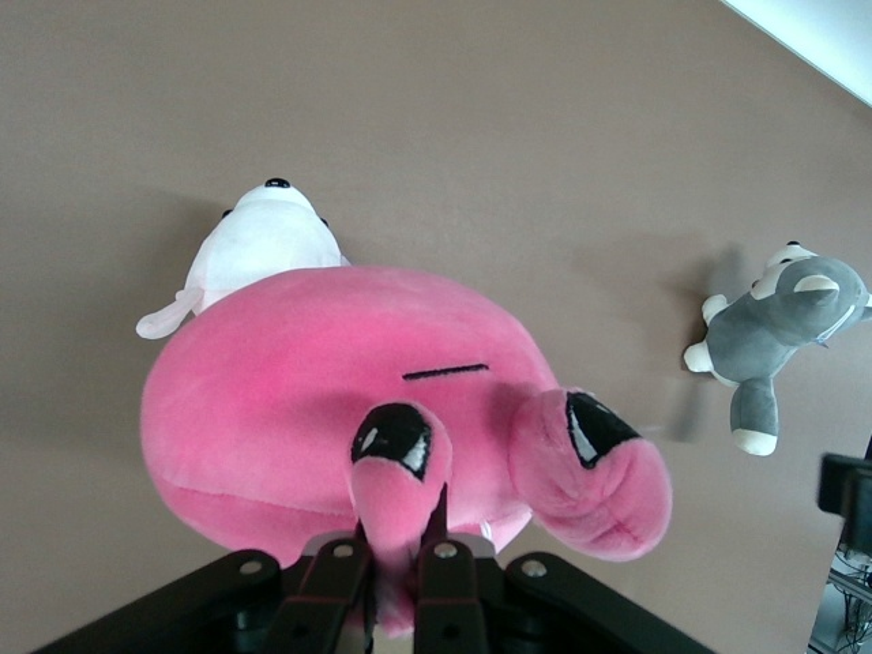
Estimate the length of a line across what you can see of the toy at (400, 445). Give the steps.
Actual size: about 15.8 cm
Edge pixels: (182, 330), (614, 559)
Apparent size = sqrt((614 - 182)^2 + (559 - 330)^2) = 489 px
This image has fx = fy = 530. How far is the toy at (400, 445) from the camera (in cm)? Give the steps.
Distance = focal length * actual size / apparent size = 530 * 15.8 / 489 = 17.1 cm
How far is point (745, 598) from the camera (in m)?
0.87
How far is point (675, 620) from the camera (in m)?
0.80
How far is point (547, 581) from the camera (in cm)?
10.6
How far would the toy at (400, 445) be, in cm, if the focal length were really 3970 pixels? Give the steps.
Distance = focal length * actual size / apparent size = 3970 * 15.8 / 489 = 128.3 cm
